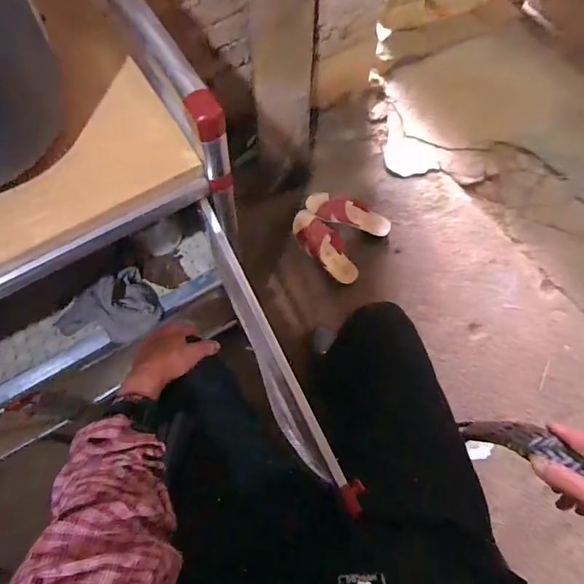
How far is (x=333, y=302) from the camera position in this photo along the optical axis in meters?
1.138

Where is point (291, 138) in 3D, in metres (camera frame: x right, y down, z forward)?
(-0.001, -0.380, 1.047)

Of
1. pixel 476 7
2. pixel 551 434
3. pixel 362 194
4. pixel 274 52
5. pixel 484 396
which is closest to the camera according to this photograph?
pixel 551 434

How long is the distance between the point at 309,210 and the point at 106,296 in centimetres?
66.8

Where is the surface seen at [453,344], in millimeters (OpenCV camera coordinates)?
(434, 140, 1136)

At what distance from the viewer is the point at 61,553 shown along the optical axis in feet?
1.022

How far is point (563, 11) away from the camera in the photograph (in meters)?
1.540

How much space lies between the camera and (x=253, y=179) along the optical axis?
1077mm

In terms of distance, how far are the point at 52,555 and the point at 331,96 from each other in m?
1.223

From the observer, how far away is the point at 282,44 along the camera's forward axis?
2.925 feet

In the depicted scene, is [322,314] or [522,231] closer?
[322,314]

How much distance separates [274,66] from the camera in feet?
2.993

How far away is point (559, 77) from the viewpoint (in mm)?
1732

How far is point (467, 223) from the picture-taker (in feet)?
4.014

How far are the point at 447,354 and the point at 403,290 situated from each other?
8.18 inches

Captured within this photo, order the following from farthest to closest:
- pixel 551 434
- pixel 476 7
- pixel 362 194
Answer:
1. pixel 476 7
2. pixel 362 194
3. pixel 551 434

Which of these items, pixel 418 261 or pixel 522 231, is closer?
pixel 418 261

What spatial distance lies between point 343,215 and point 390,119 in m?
0.401

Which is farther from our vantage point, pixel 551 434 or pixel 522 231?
pixel 522 231

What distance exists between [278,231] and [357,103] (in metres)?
0.528

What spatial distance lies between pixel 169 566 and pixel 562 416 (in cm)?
114.0

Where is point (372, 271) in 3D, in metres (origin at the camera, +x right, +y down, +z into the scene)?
(0.220, -0.055, 1.151)

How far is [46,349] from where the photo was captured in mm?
649
